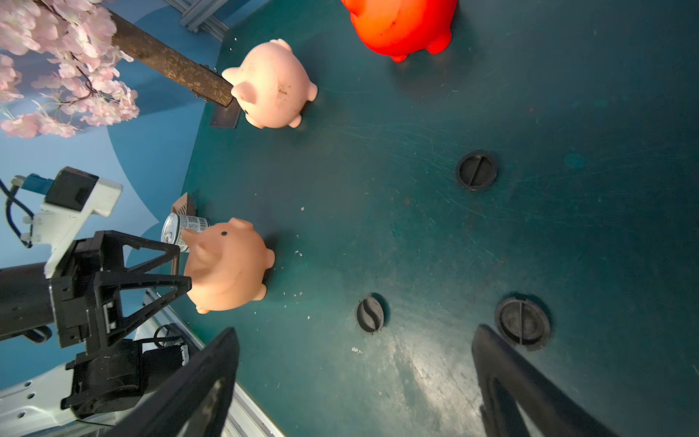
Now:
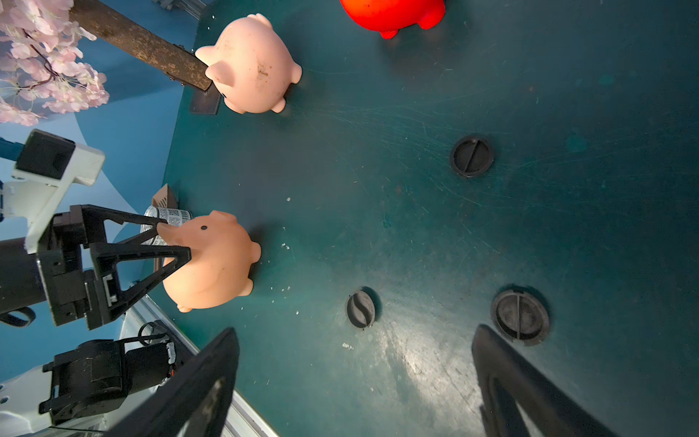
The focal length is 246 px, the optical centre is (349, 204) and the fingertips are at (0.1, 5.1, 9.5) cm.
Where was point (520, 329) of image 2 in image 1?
[523, 335]
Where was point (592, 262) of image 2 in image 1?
[590, 271]
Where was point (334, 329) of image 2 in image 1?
[344, 334]
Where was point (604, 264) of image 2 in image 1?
[601, 274]
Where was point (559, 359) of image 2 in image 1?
[560, 365]
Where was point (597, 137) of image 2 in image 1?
[593, 155]
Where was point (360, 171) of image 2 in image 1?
[371, 183]
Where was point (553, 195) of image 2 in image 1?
[553, 208]
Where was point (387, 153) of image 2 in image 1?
[397, 167]
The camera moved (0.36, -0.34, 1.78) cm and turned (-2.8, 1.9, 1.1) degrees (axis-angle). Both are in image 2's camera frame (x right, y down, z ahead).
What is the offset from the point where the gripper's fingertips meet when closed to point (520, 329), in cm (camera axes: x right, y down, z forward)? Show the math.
Match in image 1: (523, 335)
Lens distortion: small
With the camera's turn undone = (523, 335) rotated by (2.8, -1.9, -1.1) degrees = (509, 314)
Parallax in y = 314 - 329 = -15 px
Pixels from centre = 314 - 204 = 110 px
Depth = (focal length * move down - pixels from centre * move ahead) / parallax = (246 * (-0.34) - 110 * 1.78) / (-15) = (-83.64 - 195.8) / (-15) = -279.44 / (-15) = 18.6 cm
Right of the camera ≈ 13.0 cm
Down from the camera ≈ 8.9 cm
Offset = (right, down, depth) - fingertips = (13.0, 8.9, 18.6) - (0.1, 5.1, 9.5) = (12.9, 3.8, 9.1) cm
Is that point where the fingertips would close? no
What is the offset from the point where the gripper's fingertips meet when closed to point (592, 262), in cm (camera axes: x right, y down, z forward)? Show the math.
Match in image 1: (590, 271)
Lens distortion: small
With the camera's turn undone = (590, 271) rotated by (2.8, -1.9, -1.1) degrees = (573, 252)
Parallax in x = 573 - 592 = -19 px
Pixels from centre = 573 - 349 = 224 px
Depth = (focal length * move right - pixels from centre * move ahead) / parallax = (246 * 0.36 - 224 * 1.78) / (-19) = (88.56 - 398.72) / (-19) = -310.16 / (-19) = 16.3 cm
Right of the camera ≈ 16.1 cm
Down from the camera ≈ 3.6 cm
Offset = (right, down, depth) - fingertips = (16.1, 3.6, 16.3) - (0.1, 5.1, 9.5) = (16.0, -1.5, 6.8) cm
Is that point where the fingertips would close? no
